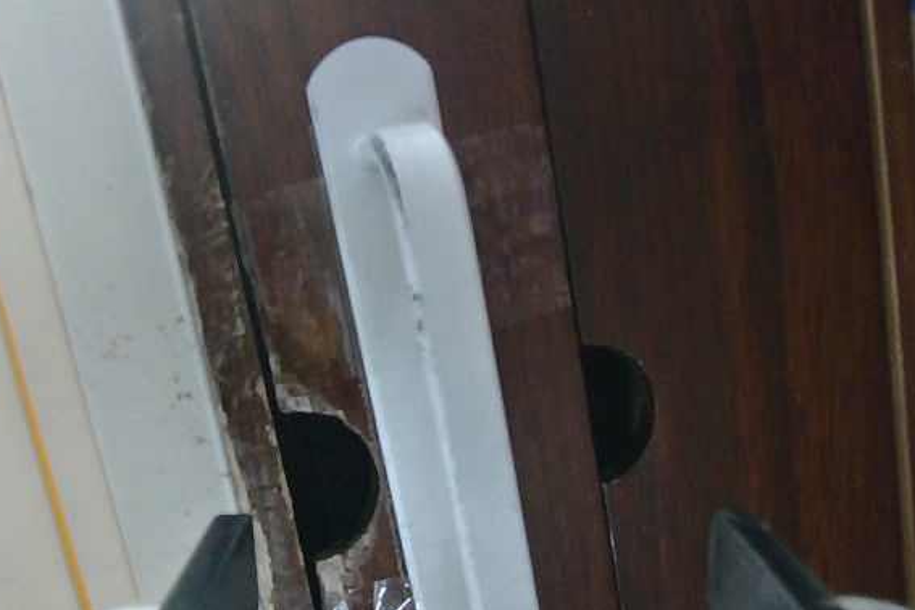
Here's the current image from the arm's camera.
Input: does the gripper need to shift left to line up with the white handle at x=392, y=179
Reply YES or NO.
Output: YES
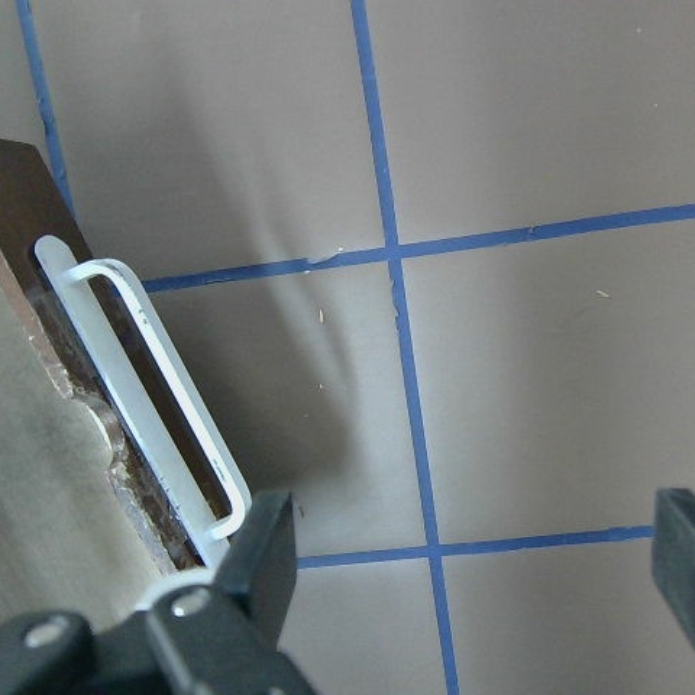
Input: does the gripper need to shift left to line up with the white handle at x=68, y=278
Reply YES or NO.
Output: YES
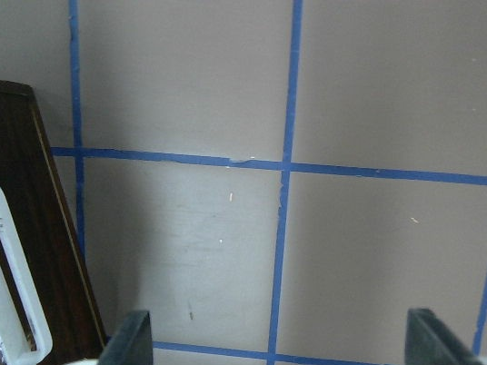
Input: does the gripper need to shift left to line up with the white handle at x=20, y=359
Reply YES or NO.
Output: YES
